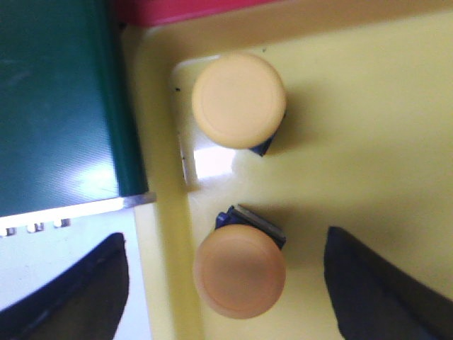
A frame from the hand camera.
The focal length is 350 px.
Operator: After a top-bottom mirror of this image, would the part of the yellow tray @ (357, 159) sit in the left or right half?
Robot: right
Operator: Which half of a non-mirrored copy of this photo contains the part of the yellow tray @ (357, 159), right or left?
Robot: right
